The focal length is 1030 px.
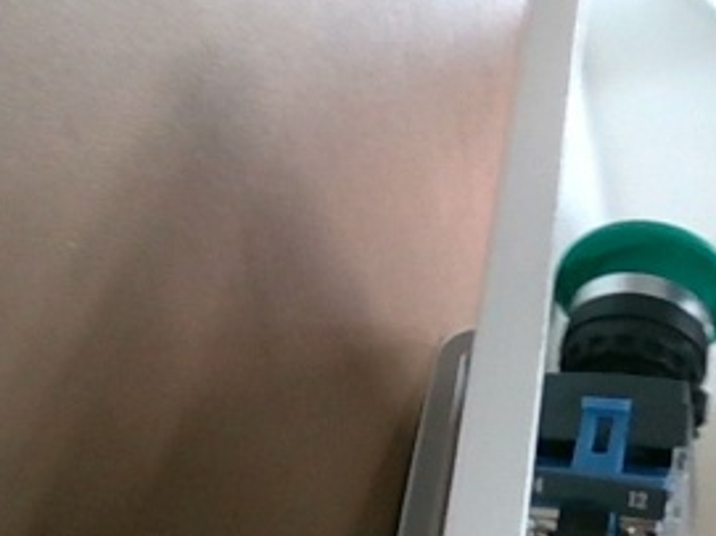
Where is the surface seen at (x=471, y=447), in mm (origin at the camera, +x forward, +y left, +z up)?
(150, -17, -27)

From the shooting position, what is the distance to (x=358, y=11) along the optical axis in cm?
32.3

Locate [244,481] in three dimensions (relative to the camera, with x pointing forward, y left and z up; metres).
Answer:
(0.258, 0.028, -0.053)

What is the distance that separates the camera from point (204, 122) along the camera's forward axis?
24.7cm

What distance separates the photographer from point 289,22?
283 millimetres

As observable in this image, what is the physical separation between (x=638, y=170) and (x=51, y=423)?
0.160 metres

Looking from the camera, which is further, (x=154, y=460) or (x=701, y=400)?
(x=154, y=460)

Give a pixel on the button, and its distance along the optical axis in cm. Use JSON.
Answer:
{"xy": [619, 447], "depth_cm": 17.4}

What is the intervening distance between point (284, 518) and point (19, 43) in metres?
0.138

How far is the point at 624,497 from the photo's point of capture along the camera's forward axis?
0.561 feet

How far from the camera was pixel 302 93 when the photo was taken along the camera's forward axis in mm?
290

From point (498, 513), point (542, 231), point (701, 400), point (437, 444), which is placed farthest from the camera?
point (437, 444)

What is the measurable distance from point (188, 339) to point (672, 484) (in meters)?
0.116

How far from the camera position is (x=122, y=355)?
0.711 ft

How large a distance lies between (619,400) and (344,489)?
14.6 centimetres

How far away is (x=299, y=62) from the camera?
0.947ft

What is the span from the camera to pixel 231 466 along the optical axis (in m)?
0.252

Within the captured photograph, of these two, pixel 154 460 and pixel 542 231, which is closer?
pixel 542 231
